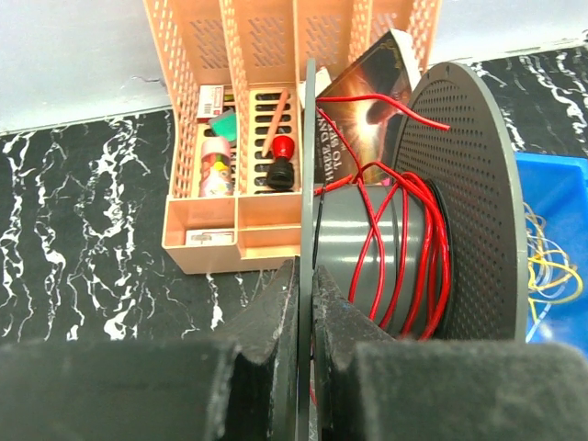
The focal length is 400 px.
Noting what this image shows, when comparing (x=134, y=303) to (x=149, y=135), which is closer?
(x=134, y=303)

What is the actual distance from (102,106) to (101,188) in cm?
15.3

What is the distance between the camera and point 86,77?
2.012ft

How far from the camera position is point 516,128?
622mm

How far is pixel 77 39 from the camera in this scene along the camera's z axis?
56.0 centimetres

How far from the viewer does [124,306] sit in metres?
0.51

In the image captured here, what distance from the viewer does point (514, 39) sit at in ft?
2.27

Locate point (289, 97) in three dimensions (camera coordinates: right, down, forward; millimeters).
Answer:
(-6, -201, 654)

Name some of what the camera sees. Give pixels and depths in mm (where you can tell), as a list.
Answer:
- red cable [404,246]
- dark grey spool [472,184]: 144 mm

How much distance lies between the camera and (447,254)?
0.527ft

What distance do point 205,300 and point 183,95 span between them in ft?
0.94

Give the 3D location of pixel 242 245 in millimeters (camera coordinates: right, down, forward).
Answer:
(-62, 31, 485)

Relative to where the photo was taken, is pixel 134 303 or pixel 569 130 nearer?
pixel 134 303

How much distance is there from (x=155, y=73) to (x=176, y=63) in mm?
113

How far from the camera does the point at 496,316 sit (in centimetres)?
12.5

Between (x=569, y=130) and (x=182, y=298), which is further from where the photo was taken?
(x=569, y=130)

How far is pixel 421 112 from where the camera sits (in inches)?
7.49

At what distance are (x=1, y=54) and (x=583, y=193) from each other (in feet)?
2.54
